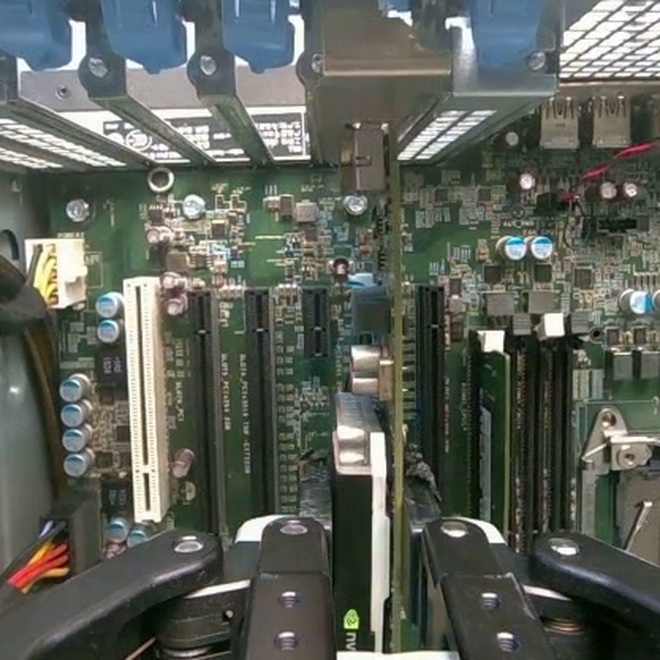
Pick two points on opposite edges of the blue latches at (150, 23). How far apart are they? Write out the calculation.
Actual span ≈ 1.2 cm
Edge pixels: (107, 32), (181, 18)
Span in the image = √((181 - 107)² + (32 - 18)²) = 75 px
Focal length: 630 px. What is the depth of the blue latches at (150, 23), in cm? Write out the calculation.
Distance = focal length · actual span / span in the image = 630 · 1.2 / 75 = 10.1 cm
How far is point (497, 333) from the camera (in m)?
0.21
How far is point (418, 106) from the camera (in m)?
0.13
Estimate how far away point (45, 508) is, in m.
0.23
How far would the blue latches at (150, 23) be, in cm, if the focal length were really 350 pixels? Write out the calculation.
Distance = focal length · actual span / span in the image = 350 · 1.2 / 75 = 5.6 cm
